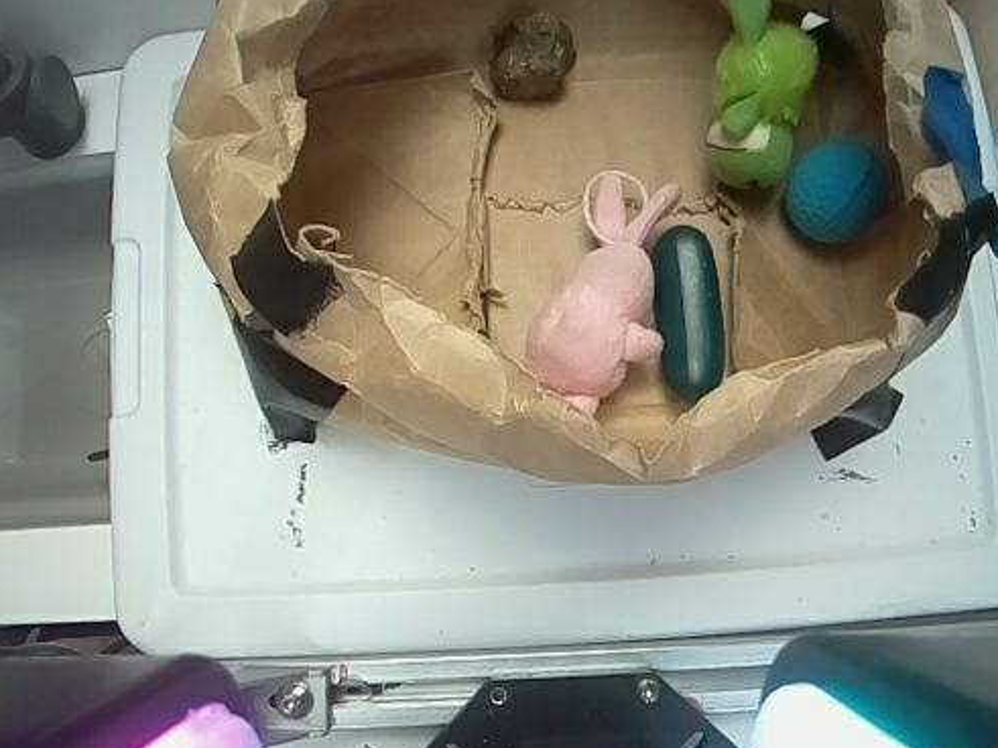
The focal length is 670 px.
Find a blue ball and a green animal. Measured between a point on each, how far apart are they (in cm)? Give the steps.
Blue ball: at (834, 198), depth: about 26.1 cm
Green animal: at (767, 66), depth: about 23.9 cm
Gap across the image: about 5.4 cm
Depth gap = 26.1 - 23.9 = 2.2 cm
Straight-line distance = sqrt(gap across the image^2 + depth gap^2) = sqrt(5.4^2 + 2.2^2) = 5.8 cm
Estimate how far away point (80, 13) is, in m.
0.296
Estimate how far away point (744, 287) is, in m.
0.281
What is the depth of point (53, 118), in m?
0.310
